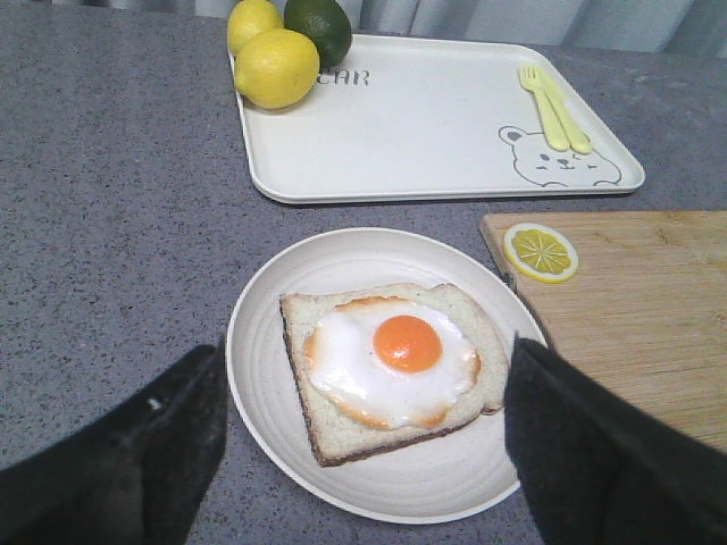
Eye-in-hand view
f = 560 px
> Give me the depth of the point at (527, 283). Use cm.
The estimated depth of the point at (527, 283) from the camera is 40.7 cm.
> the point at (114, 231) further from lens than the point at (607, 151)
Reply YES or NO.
NO
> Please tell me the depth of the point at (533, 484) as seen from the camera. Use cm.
Relative to the camera, the point at (533, 484) sits at a depth of 9.8 cm.
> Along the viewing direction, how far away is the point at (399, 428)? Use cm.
The camera is separated from the point at (399, 428) by 30.8 cm.
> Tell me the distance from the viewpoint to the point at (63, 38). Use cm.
The camera sees the point at (63, 38) at a depth of 53.6 cm.
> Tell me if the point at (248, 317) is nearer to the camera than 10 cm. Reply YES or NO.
NO
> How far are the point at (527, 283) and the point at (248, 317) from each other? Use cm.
Going straight from the point at (527, 283) to the point at (248, 317) covers 20.2 cm.
